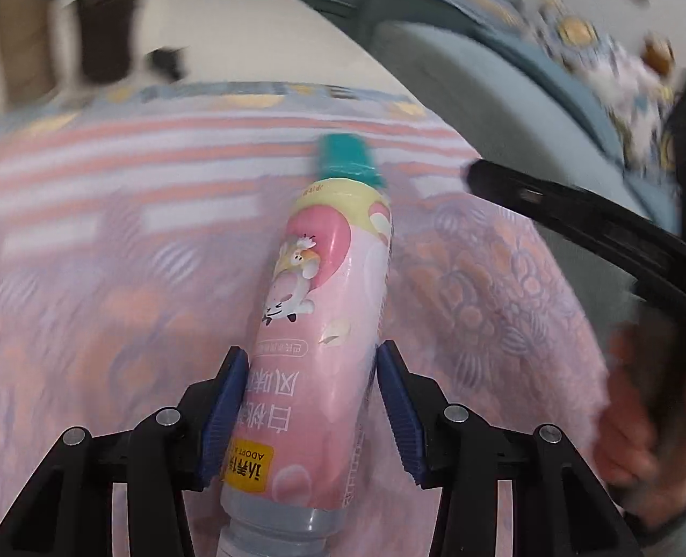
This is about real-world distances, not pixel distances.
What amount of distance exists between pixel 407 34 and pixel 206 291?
3.079 ft

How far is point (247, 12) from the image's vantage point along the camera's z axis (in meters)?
0.435

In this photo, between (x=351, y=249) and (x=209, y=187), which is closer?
(x=351, y=249)

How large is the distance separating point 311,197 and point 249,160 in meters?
0.108

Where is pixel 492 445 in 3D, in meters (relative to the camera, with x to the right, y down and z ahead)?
(0.037, 0.040, 0.067)

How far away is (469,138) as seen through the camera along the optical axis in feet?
2.276

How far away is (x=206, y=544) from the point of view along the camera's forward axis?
0.099 metres

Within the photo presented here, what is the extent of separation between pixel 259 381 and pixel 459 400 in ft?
0.432

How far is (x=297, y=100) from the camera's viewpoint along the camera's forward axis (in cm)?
28.8

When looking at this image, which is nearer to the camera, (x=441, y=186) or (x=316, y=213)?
(x=316, y=213)

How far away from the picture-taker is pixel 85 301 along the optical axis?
13.1cm

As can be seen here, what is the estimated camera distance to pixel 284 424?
9.5cm

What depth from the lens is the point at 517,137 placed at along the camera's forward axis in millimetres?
584

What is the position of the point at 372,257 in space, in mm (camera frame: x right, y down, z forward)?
(11, -8, 127)

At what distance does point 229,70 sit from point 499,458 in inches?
15.18

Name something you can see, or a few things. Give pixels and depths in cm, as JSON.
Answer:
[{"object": "teal cup", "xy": [347, 160], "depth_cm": 20.7}, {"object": "pink bottle", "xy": [314, 361], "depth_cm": 10.4}, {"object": "pink patterned cloth", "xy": [45, 302], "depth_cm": 12.0}]

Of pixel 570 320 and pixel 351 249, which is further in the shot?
pixel 570 320

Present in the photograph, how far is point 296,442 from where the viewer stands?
93 millimetres
